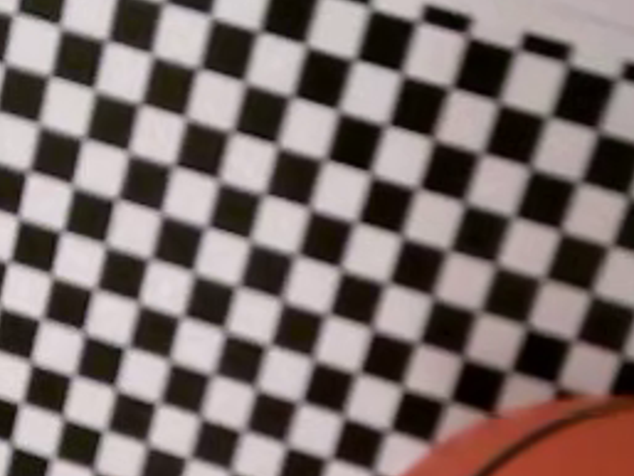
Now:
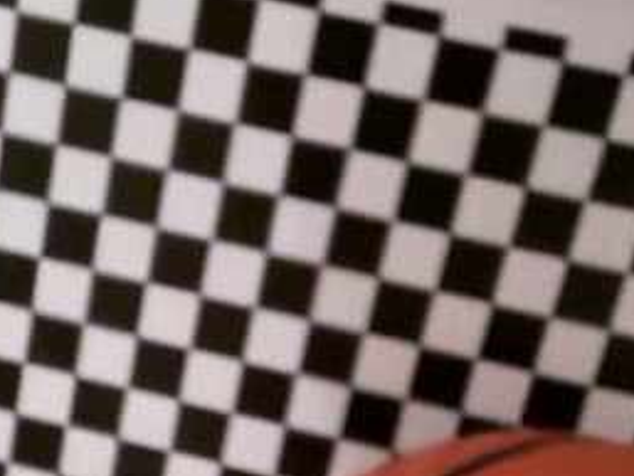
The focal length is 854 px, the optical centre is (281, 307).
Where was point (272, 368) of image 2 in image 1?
[393, 336]
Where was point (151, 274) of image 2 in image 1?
[298, 248]
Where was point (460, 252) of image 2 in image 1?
[565, 247]
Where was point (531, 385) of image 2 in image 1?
[616, 366]
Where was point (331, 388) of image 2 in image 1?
[443, 357]
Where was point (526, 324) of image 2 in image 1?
[617, 312]
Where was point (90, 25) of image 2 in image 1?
[269, 34]
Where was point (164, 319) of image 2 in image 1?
[304, 287]
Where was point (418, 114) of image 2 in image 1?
[541, 128]
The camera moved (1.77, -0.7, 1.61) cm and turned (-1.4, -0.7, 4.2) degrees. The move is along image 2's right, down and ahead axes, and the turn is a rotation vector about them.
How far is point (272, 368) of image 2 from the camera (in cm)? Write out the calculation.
Match in image 1: (393, 336)
Lens distortion: small
With the camera's turn undone = (393, 336) rotated by (1.4, 0.7, -4.2) degrees = (405, 306)
Shift in x = 405 - 272 = 133 px
Pixels from centre = 405 - 281 = 124 px
Depth = (focal length × move right - pixels from centre × move ahead) / shift = (854 × 1.77 - 124 × 1.61) / 133 = (1511.58 - 199.64) / 133 = 1311.94 / 133 = 9.9 cm
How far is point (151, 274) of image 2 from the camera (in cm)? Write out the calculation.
Match in image 1: (298, 248)
Lens distortion: small
With the camera's turn undone = (298, 248) rotated by (1.4, 0.7, -4.2) degrees = (303, 226)
Shift in x = 303 - 151 = 152 px
Pixels from centre = 303 - 281 = 22 px
Depth = (focal length × move right - pixels from centre × move ahead) / shift = (854 × 1.77 - 22 × 1.61) / 152 = (1511.58 - 35.42) / 152 = 1476.16 / 152 = 9.7 cm
